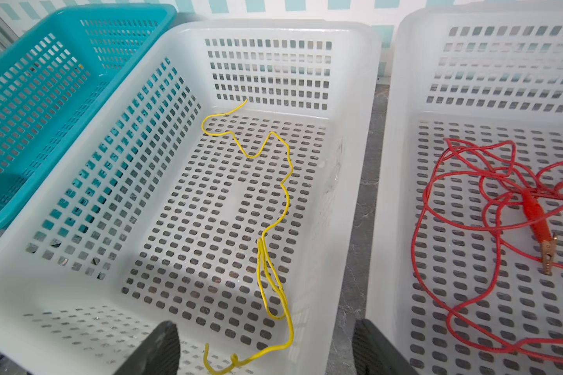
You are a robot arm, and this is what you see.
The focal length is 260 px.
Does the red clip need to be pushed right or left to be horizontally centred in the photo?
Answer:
left
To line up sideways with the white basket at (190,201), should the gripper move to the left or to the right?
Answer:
left
